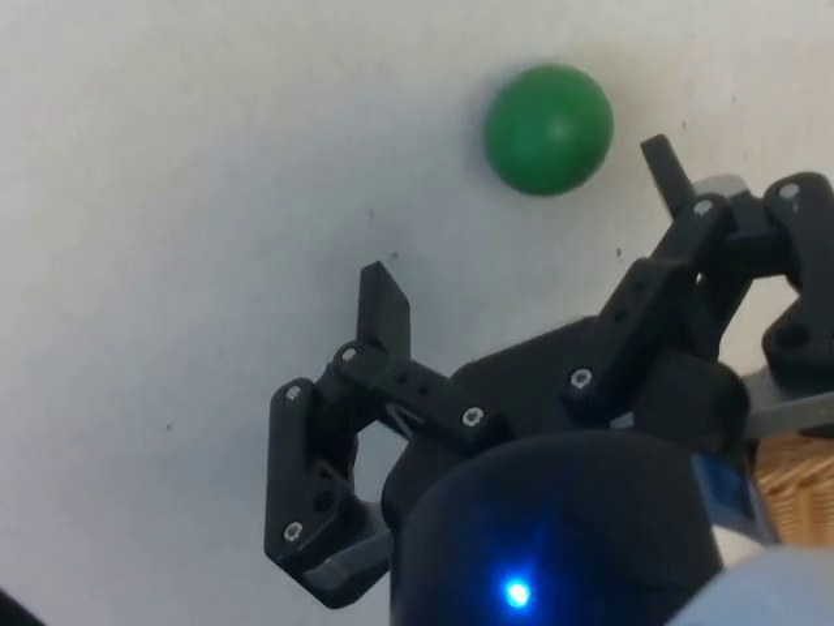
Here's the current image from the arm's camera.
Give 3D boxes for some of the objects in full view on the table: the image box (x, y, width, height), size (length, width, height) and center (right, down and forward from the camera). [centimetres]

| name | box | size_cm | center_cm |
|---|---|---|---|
| green ball | [485, 65, 129, 131] | [3.9, 3.7, 4.3] | [4.3, -6.6, 26.9] |

